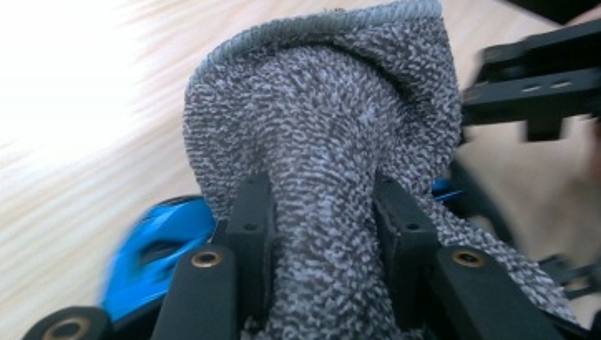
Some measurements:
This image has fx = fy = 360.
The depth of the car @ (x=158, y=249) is 12.2 centimeters.
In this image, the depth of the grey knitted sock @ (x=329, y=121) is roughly 8.8 centimeters.
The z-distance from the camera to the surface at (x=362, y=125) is 9.1 centimeters.
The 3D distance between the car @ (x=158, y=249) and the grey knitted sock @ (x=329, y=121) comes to 7.6 centimeters.
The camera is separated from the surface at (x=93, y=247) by 13.8 centimeters.
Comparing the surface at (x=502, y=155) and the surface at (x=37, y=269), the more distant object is the surface at (x=502, y=155).
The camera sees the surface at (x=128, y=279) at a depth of 10.3 centimeters.
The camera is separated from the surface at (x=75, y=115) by 17.6 centimeters.
